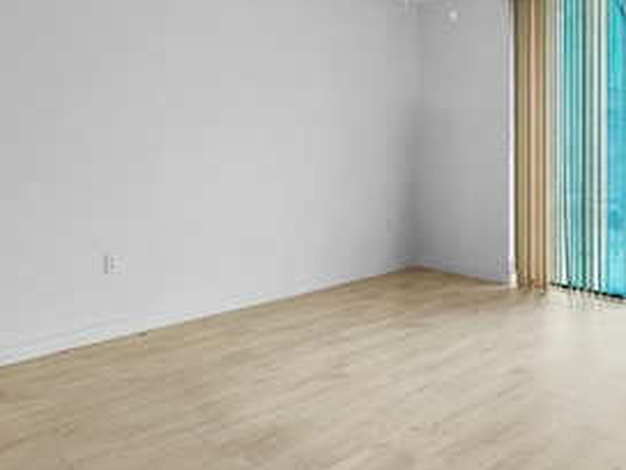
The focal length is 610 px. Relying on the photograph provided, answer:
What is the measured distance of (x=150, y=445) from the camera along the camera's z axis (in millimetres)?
2559

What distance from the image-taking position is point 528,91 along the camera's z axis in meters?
4.75

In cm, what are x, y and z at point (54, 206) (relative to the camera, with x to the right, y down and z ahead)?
(-147, -18, 346)

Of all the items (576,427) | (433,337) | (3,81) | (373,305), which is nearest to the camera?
(576,427)

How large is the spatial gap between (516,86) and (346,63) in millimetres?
1403

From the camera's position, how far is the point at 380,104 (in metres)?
5.27

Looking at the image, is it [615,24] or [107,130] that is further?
[615,24]

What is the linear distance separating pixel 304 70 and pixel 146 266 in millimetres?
1917

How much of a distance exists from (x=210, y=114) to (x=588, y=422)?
2.82m

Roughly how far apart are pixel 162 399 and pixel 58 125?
5.34ft

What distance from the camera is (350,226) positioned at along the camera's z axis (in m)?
5.17

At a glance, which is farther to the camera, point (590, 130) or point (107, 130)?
point (590, 130)

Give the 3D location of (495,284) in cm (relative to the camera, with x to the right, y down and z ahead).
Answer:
(150, 37, 510)

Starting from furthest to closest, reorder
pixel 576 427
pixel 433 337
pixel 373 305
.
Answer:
pixel 373 305 > pixel 433 337 > pixel 576 427

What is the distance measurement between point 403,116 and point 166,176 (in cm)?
247

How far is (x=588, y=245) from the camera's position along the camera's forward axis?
15.2 feet

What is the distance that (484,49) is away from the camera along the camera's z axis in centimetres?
497

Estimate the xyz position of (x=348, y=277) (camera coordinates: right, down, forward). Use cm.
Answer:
(30, 32, 520)

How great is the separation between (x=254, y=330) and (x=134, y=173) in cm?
124

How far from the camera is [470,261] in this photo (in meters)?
5.35

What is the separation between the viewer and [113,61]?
358 centimetres

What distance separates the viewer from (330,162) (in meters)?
4.93
